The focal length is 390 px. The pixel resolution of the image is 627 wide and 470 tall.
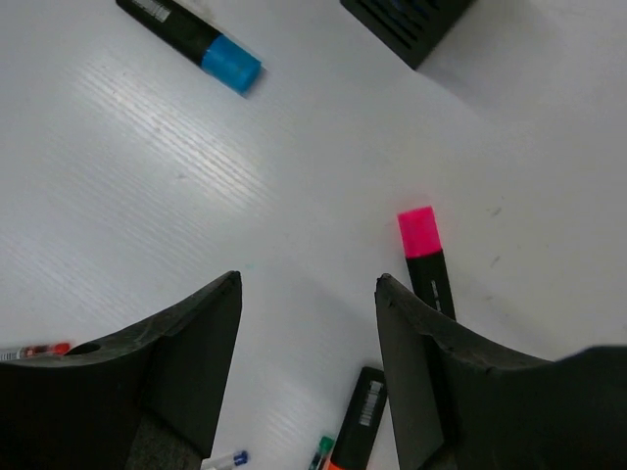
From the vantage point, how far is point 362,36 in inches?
10.94

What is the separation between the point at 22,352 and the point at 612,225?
1.462ft

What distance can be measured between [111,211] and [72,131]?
6.2 cm

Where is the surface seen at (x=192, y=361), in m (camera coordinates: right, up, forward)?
(-0.032, -0.032, 0.094)

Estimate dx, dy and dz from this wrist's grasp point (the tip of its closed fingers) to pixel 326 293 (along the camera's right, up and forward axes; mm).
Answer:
(9, -26, 135)

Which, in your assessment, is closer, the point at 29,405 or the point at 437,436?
the point at 29,405

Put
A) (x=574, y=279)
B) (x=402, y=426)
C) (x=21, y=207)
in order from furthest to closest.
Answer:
(x=574, y=279), (x=21, y=207), (x=402, y=426)

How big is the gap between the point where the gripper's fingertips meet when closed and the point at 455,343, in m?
0.076

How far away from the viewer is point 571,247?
29.5cm

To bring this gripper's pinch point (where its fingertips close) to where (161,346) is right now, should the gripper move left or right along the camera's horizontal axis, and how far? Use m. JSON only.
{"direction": "left", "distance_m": 0.027}

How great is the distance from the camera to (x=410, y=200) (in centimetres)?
28.5

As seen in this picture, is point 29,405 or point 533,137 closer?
point 29,405

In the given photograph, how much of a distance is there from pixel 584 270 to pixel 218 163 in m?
0.290

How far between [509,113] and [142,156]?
27.2cm

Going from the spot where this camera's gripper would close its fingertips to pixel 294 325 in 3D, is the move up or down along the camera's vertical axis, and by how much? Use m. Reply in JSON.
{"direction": "down", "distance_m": 0.050}

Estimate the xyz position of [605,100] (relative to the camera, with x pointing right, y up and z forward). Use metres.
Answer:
(0.218, 0.101, 0.292)

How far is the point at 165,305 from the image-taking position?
27.7 cm

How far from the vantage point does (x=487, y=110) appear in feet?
0.938

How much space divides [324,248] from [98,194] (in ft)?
0.543

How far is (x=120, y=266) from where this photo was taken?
0.897ft

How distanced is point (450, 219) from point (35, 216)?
0.980 feet

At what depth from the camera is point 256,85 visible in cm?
27.4

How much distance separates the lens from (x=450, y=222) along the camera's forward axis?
28.8 centimetres

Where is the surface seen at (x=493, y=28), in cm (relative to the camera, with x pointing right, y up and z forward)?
(12.8, 15.2, 28.4)

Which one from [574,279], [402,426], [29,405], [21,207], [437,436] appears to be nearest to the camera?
[29,405]

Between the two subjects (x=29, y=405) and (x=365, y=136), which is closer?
(x=29, y=405)

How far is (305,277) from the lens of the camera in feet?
0.926
